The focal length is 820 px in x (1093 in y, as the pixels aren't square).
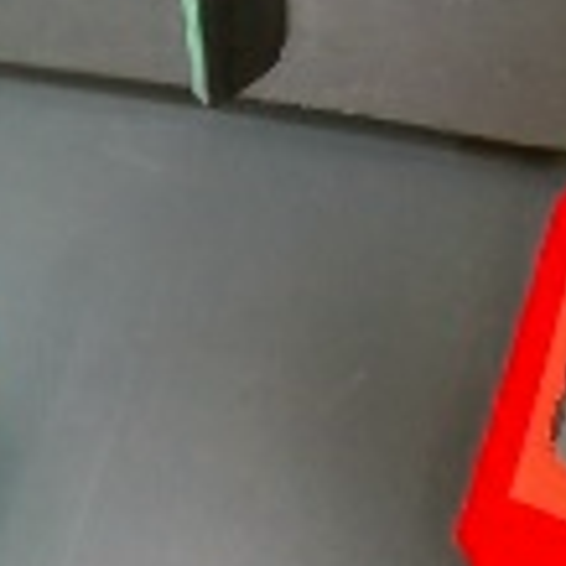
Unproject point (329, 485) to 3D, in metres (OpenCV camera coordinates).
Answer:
(0.015, 0.047, 0.246)

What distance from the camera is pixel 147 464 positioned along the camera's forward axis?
0.845 feet

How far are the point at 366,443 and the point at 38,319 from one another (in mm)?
123

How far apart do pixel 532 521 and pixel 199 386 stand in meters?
0.12

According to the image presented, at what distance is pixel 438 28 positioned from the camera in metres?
0.31

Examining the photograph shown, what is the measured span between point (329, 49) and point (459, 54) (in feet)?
0.17

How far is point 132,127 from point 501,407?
0.614 feet

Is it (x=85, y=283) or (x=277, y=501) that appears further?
(x=85, y=283)

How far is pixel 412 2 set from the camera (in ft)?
1.02

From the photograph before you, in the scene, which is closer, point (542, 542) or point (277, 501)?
point (542, 542)

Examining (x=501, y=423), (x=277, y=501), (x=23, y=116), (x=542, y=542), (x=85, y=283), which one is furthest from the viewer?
(x=23, y=116)

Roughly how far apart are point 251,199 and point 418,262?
0.07 m

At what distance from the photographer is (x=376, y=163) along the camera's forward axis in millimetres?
317

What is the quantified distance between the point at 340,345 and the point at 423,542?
62 mm

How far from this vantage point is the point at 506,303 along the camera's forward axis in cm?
27.5

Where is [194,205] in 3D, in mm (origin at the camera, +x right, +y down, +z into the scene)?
(-33, -22, 317)

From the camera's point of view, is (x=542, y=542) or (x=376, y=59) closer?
(x=542, y=542)

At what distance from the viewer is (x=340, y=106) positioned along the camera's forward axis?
32.3cm

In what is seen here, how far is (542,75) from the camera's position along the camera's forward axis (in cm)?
30.0

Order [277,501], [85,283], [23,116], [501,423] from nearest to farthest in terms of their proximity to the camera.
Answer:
[501,423] < [277,501] < [85,283] < [23,116]

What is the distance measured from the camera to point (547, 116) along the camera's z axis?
11.84 inches

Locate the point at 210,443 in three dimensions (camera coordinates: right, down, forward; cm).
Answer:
(-2.3, 3.9, 25.9)

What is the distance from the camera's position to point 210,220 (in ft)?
1.02
